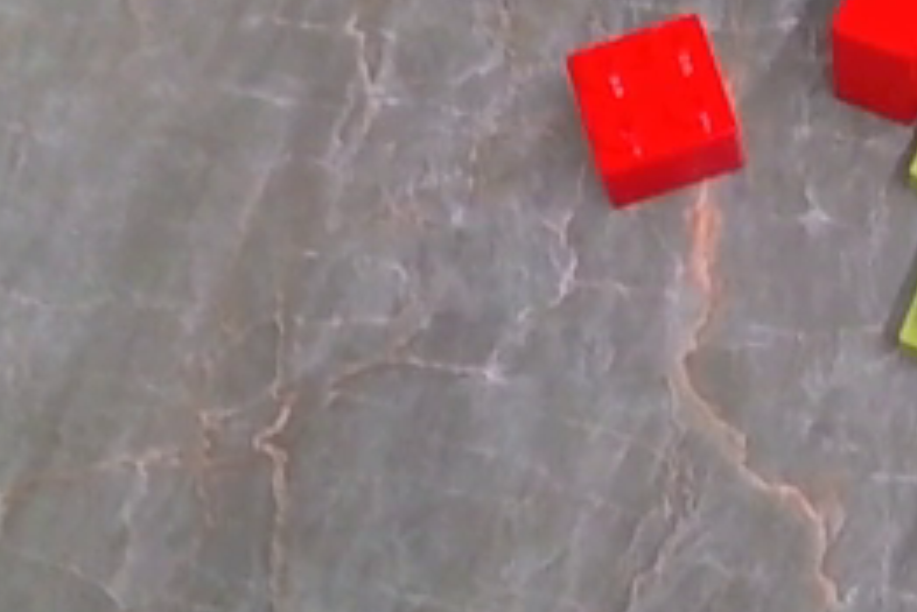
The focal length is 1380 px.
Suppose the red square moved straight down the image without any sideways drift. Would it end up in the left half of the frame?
no

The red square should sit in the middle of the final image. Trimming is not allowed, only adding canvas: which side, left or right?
right

